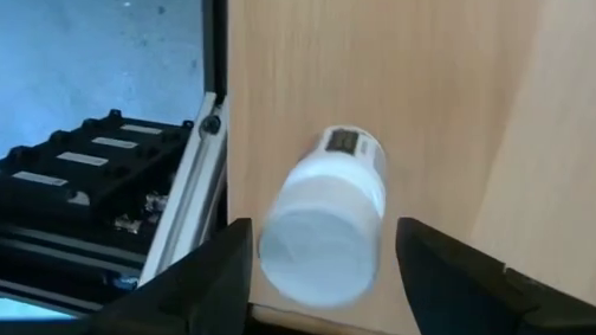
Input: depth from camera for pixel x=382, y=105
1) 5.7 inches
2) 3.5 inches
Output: 1) 5.7 inches
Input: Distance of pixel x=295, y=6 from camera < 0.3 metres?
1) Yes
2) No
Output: 1) Yes
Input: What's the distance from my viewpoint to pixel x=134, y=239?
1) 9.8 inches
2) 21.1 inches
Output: 1) 9.8 inches
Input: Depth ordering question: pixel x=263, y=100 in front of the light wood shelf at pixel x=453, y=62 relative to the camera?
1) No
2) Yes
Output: 1) No
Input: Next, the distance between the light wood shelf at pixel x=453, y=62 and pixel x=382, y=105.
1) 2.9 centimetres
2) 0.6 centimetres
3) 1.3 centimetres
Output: 1) 2.9 centimetres
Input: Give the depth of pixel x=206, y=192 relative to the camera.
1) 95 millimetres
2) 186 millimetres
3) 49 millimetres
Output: 2) 186 millimetres
